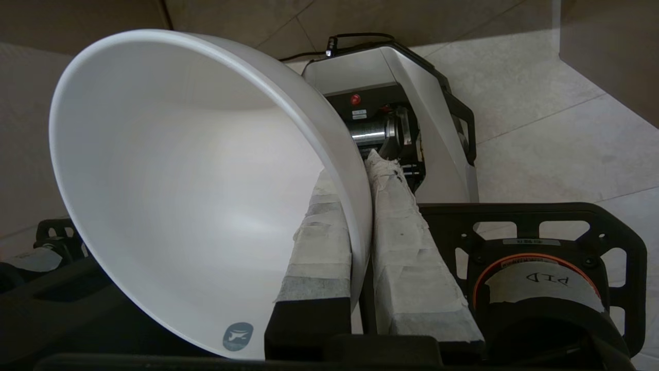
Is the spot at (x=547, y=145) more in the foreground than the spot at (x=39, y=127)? no
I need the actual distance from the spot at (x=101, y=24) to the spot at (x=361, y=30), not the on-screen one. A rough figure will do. That's roughly 83 cm.
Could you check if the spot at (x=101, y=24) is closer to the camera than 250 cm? yes
